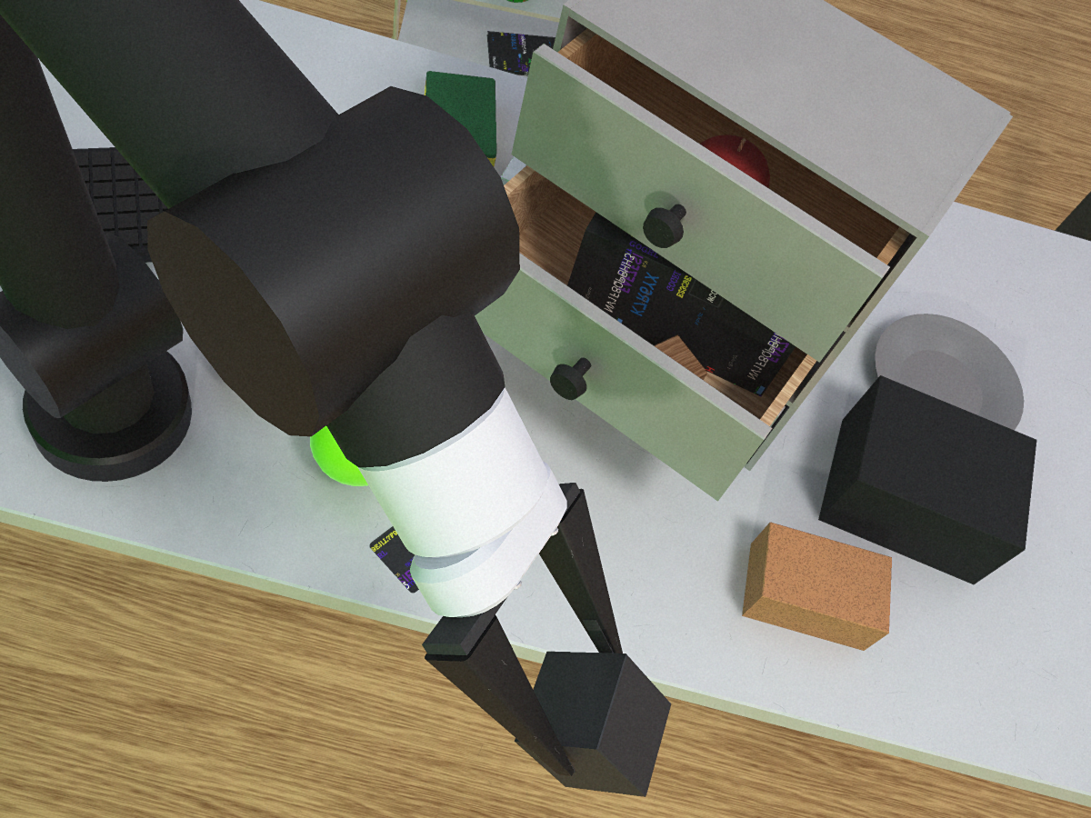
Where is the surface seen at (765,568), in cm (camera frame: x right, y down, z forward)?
(17.4, 12.6, 81.1)

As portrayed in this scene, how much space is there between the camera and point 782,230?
0.65 metres

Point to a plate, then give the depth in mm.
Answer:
[952, 366], 1011 mm

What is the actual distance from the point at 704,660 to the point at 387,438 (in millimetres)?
510

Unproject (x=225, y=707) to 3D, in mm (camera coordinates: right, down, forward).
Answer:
(-502, 468, 1603)

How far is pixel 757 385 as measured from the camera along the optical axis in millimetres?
802

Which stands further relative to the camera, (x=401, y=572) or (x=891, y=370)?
(x=891, y=370)

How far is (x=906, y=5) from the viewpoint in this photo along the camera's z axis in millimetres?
2905

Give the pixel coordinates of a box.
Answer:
(931, 482)

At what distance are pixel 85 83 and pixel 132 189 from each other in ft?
2.00

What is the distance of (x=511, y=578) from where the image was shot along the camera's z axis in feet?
1.33

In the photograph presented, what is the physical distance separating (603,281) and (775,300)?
0.14 metres

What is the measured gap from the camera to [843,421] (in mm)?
951

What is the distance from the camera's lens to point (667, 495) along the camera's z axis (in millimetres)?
882

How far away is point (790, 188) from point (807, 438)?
10.01 inches

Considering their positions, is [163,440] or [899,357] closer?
[163,440]

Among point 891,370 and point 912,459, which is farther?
point 891,370

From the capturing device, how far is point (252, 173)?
34.4cm

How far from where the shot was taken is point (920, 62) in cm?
73.0
